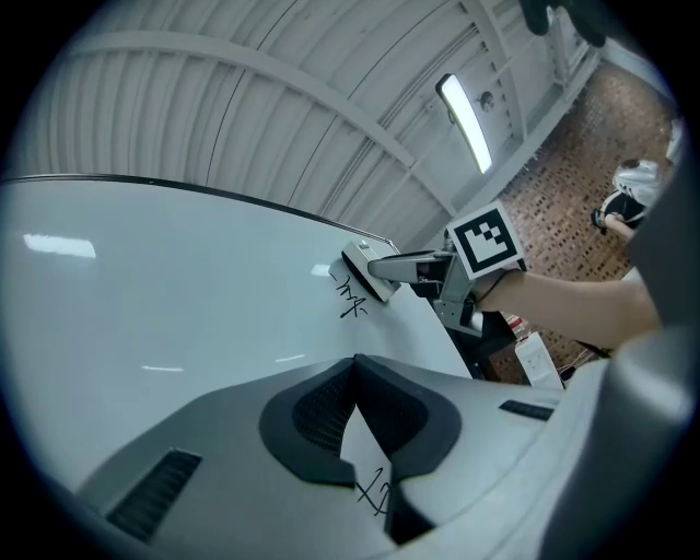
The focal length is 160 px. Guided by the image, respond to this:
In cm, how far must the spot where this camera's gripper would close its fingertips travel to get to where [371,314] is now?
11.7

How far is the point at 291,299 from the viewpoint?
16.8 centimetres

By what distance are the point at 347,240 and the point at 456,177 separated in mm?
1988

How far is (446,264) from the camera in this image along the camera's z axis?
0.19 metres

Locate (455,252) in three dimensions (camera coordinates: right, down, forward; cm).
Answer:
(12.3, -3.2, 17.6)

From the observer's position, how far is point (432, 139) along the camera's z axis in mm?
1048

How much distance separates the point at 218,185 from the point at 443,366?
4.780ft

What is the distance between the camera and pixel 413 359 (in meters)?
0.21

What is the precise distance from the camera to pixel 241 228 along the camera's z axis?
0.18m

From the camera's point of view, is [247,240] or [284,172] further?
[284,172]

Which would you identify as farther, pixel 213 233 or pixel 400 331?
pixel 400 331

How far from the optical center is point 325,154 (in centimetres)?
101.0

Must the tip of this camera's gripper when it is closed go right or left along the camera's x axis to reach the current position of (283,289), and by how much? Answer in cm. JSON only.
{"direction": "left", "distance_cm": 8.1}

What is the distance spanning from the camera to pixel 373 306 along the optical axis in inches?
9.38

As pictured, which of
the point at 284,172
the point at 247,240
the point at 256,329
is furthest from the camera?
the point at 284,172

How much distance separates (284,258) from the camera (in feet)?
0.65

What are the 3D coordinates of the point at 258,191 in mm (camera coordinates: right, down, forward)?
(-677, -638, 1032)

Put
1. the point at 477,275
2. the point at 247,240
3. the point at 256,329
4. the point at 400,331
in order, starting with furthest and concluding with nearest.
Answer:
the point at 400,331 > the point at 247,240 > the point at 477,275 > the point at 256,329

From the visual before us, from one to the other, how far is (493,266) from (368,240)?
276 mm

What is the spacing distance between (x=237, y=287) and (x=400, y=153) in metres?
1.48

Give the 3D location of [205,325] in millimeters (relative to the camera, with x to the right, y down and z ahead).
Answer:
(-115, 36, 102)

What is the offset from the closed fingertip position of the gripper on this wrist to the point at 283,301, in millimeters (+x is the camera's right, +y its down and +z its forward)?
(-77, -30, 51)

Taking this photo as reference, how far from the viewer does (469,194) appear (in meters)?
1.69

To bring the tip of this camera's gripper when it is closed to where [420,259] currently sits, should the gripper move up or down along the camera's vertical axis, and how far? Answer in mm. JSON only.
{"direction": "up", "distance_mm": 77}

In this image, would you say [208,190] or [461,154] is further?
[461,154]

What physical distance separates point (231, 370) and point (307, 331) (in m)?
0.08

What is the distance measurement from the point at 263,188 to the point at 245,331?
4.184 ft
